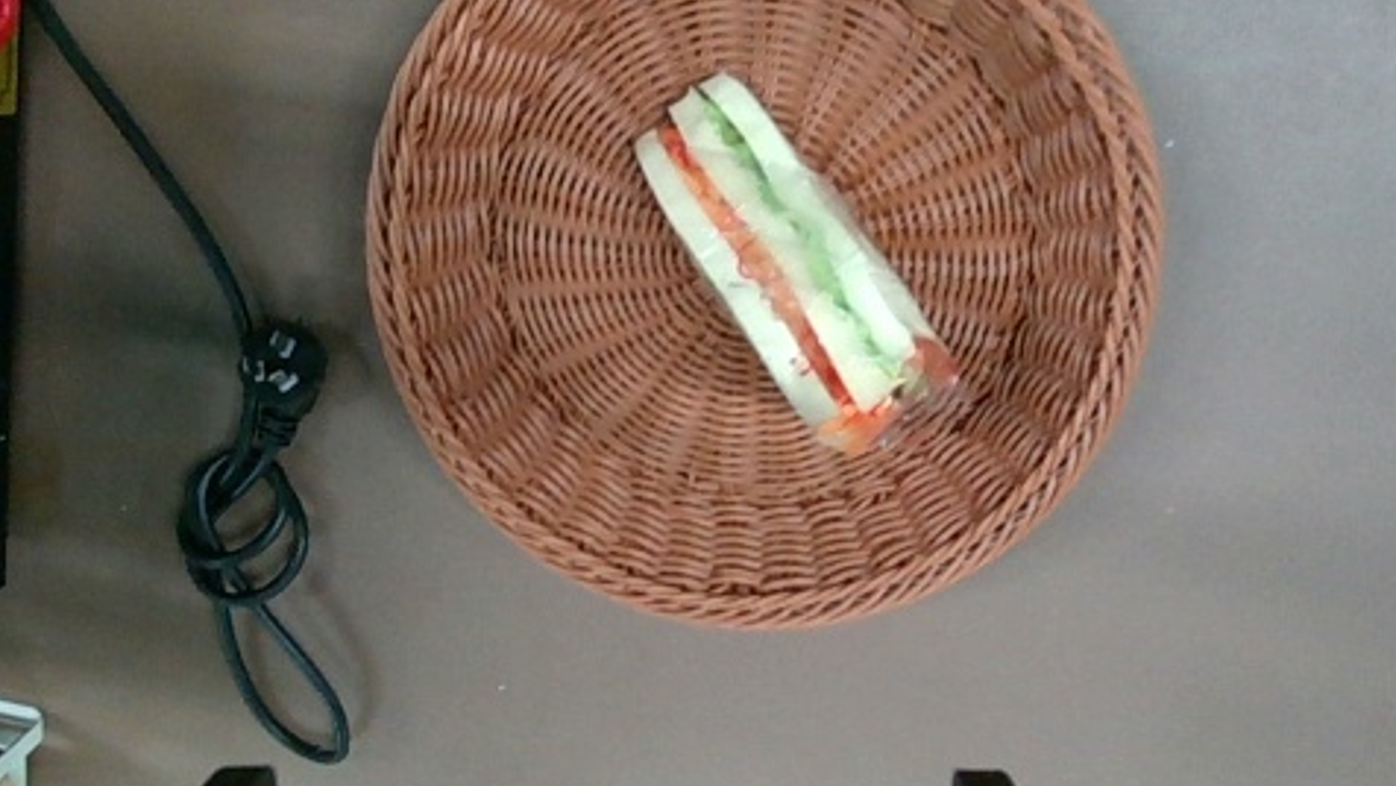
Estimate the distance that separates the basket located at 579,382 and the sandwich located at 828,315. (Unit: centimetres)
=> 15.8 cm.
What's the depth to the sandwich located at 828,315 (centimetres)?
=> 36.6 cm.
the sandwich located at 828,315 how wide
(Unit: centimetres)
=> 5.1 cm.
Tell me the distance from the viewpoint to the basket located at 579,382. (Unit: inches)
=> 19.4 in.
